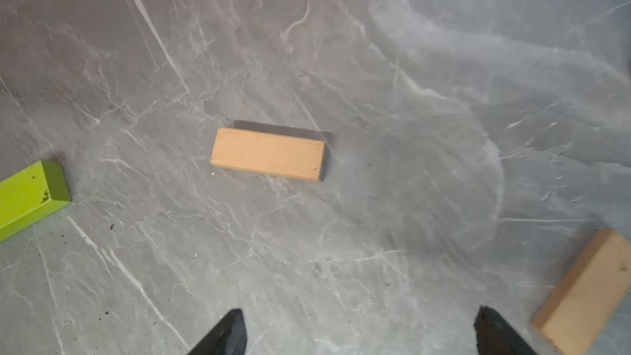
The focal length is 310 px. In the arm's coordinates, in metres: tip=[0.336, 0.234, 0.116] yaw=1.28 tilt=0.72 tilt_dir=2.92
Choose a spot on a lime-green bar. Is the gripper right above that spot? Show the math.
Lime-green bar: at (30, 195)
Where the gripper would land: (367, 277)
Offset right in the picture: about -0.223 m
Offset up in the picture: about 0.049 m
Picture right, in the arm's axes = (cos(yaw), sin(yaw)) = (cos(1.28), sin(1.28)) = (0.287, 0.958)
Picture up, in the arm's axes = (-sin(yaw), cos(yaw)) = (-0.958, 0.287)
Move = offset right * picture right + offset up * picture up = -0.223 * (0.287, 0.958) + 0.049 * (-0.958, 0.287) = (-0.111, -0.200) m
Target = tip + move = (0.336, 0.234) + (-0.111, -0.200) = (0.225, 0.034) m
Length of the move = sqrt((-0.111)^2 + (-0.200)^2) = 0.229 m
Lined up (within 0.02 m)? 0.229 >= 0.02, so no
